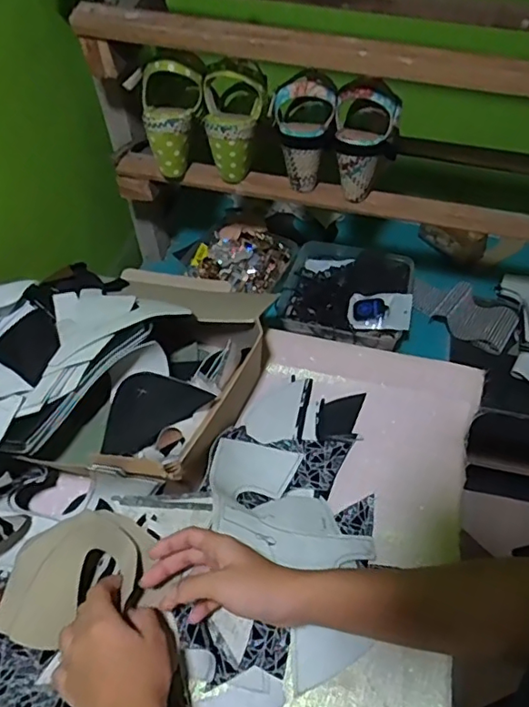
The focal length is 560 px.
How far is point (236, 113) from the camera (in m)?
0.694
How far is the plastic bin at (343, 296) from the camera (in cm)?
92.0
